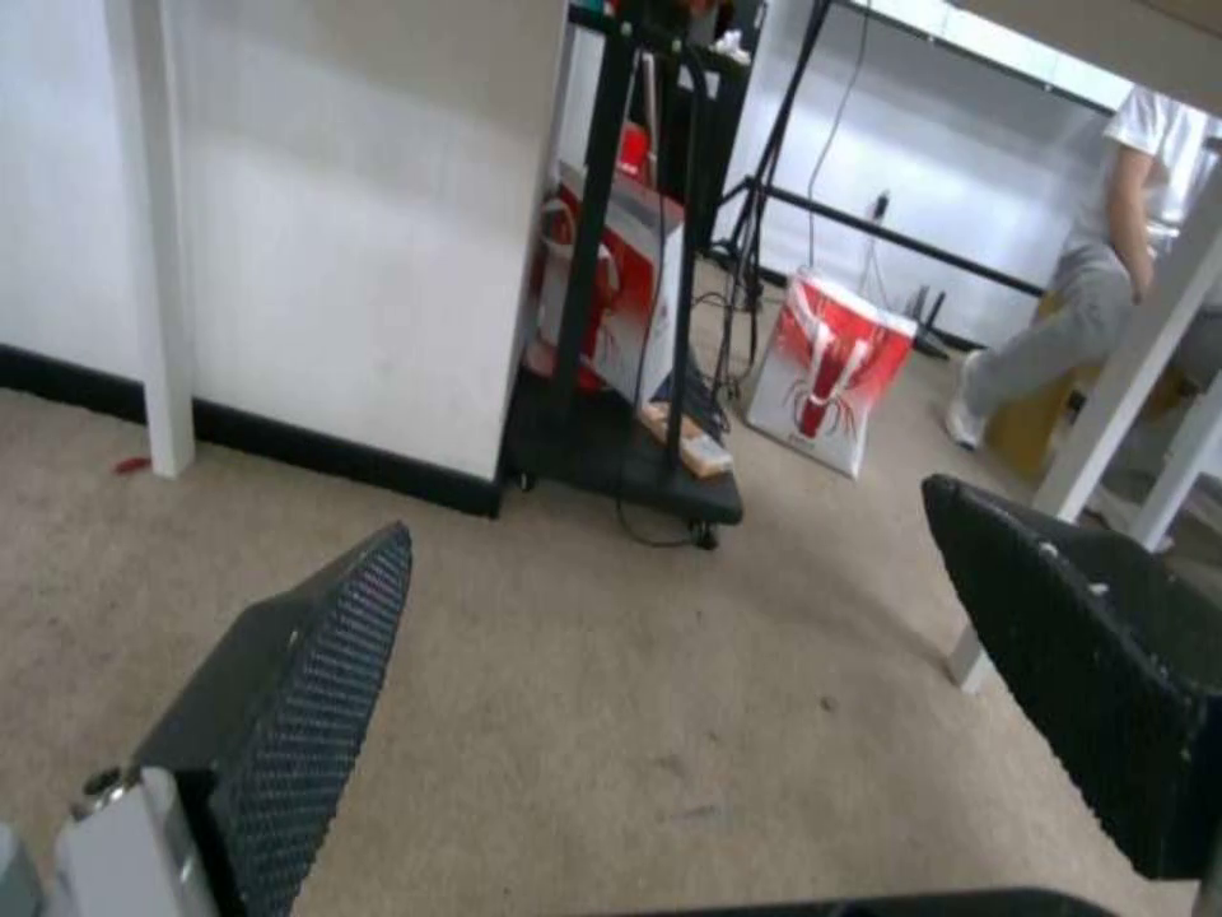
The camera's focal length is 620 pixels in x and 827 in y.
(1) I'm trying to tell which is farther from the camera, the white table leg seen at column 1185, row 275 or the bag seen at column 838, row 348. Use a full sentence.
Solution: Checking the white table leg seen at column 1185, row 275 against the bag seen at column 838, row 348, the farther from the camera turns out to be the bag.
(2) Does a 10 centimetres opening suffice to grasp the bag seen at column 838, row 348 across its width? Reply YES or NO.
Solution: NO.
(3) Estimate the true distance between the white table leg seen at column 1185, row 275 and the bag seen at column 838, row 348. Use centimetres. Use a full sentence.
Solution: The white table leg seen at column 1185, row 275 and the bag seen at column 838, row 348 are 68.9 centimetres apart.
